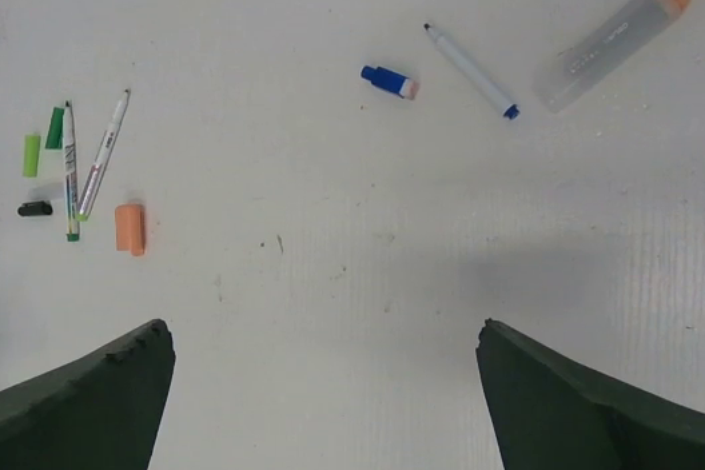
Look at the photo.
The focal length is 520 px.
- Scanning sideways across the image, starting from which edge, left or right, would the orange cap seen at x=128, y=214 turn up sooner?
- Left
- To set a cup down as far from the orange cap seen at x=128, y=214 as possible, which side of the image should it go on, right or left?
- Right
